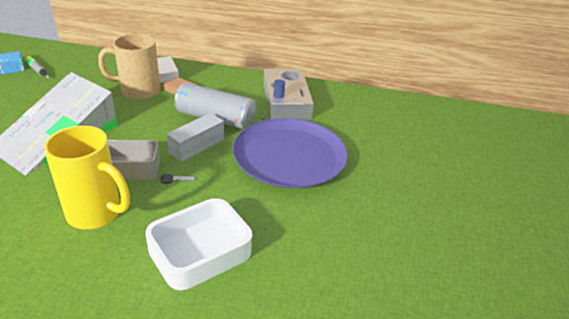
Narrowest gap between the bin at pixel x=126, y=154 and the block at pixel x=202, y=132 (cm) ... 2.0 cm
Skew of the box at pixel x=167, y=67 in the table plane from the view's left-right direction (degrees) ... 67°
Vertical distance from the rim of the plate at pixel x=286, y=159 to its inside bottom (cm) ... 1.3 cm
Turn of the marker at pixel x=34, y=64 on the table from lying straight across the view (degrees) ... 46°
